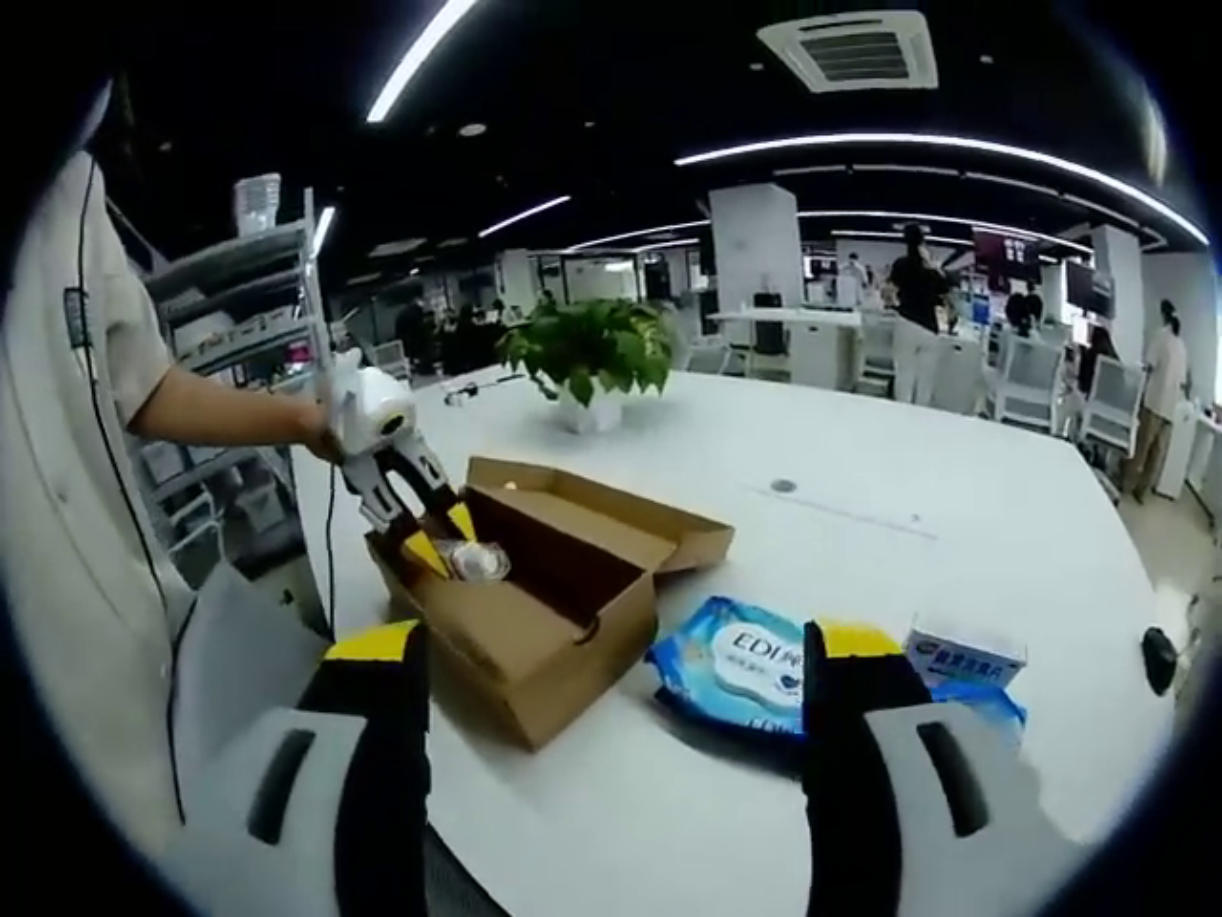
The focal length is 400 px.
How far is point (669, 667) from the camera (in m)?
0.267
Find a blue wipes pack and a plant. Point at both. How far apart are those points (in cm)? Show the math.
Blue wipes pack: pixel (728, 667), depth ≈ 25.9 cm
Plant: pixel (613, 342), depth ≈ 76.6 cm
Difference across the image ≈ 38.0 cm
Depth difference = 76.6 − 25.9 = 50.7 cm
Total distance = √(difference across the image² + depth difference²) = √(38.0² + 50.7²) = 63.4 cm
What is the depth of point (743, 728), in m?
0.213
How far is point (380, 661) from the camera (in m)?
0.078
